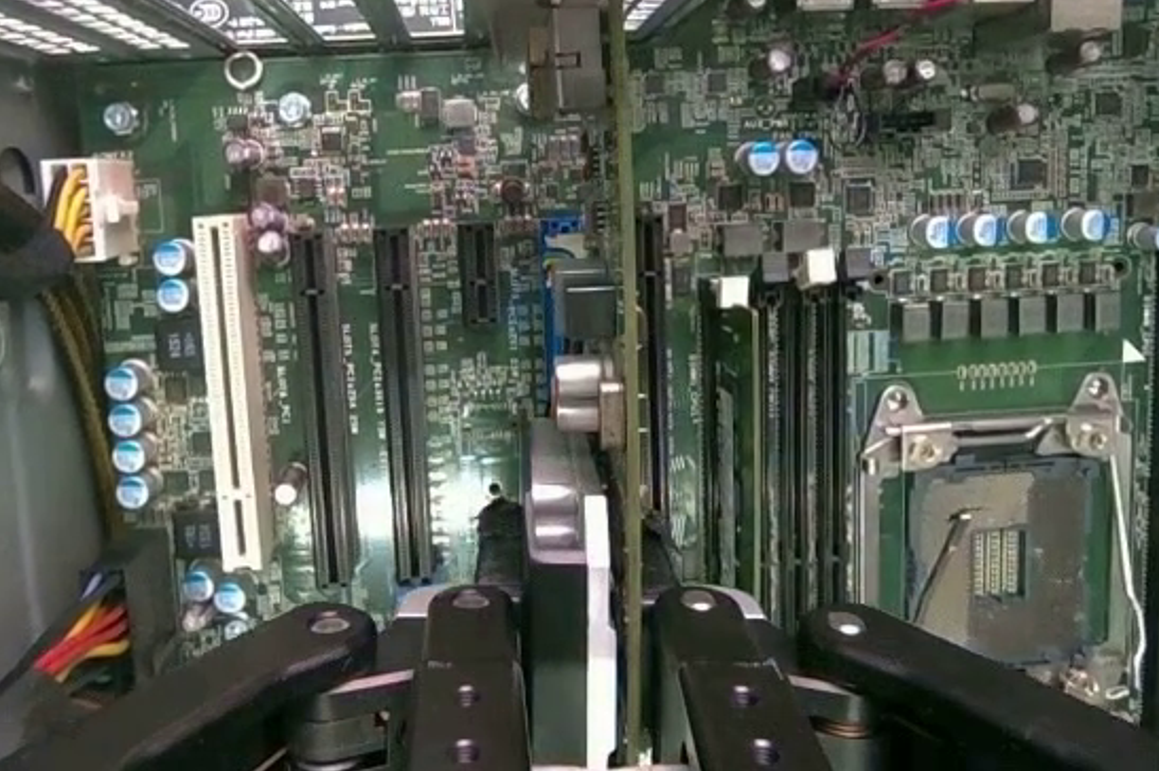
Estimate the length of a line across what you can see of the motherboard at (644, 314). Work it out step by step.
True size ≈ 27.6 cm
Opposite edges: (100, 280), (1158, 347)
Size in the image = √((1158 − 100)² + (347 − 280)²) = 1060 px
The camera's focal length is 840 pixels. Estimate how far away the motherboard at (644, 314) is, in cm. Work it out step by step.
Depth = focal length × true size / size in the image = 840 × 27.6 / 1060 = 21.9 cm
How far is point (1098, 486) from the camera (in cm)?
22.3
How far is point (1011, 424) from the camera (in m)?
0.217
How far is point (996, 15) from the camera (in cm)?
19.6
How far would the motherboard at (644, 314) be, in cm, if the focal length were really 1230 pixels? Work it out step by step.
Depth = focal length × true size / size in the image = 1230 × 27.6 / 1060 = 32.0 cm
